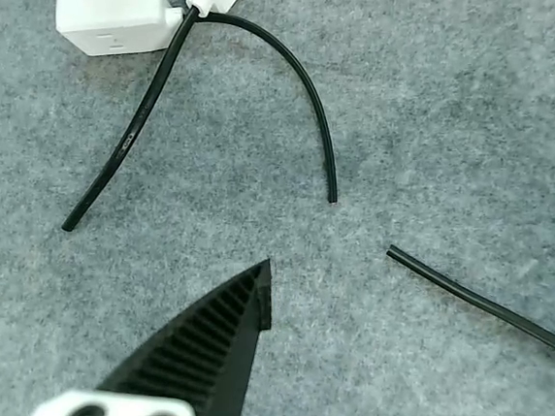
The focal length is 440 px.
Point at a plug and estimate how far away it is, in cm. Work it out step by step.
Pixel: (123, 17)
Edges: (57, 20), (181, 10)
Size in pixels = √((181 - 57)² + (20 - 10)²) = 124 px
Real size ≈ 5.5 cm
Depth = focal length · real size / size in pixels = 440 · 5.5 / 124 = 19.5 cm
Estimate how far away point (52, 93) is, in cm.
22.7
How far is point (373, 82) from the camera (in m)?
0.198
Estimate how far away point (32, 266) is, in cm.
22.1
